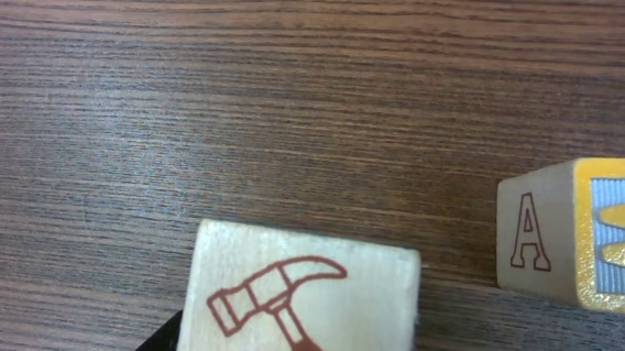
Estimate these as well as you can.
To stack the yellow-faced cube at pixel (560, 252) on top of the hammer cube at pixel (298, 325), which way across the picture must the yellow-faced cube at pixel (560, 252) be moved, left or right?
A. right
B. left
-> B
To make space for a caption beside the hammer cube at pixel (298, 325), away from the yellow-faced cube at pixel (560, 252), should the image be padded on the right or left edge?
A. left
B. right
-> A
